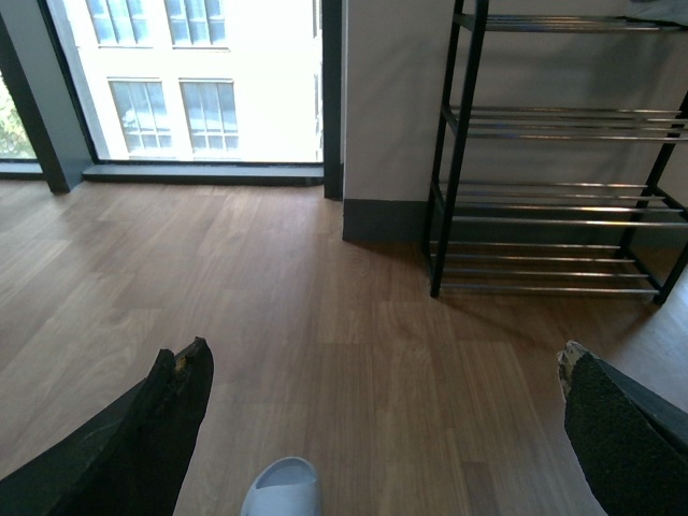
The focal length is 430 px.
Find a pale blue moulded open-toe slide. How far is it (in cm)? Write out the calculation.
Location: (285, 489)
Edge pixels: (251, 486), (318, 486)
Apparent span = 318 - 251 = 67 px
Real span ~ 8.9 cm
Depth = focal length * real span / apparent span = 430 * 8.9 / 67 = 57.1 cm
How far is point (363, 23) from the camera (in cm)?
82.3
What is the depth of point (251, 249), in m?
1.078
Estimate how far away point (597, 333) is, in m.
0.817
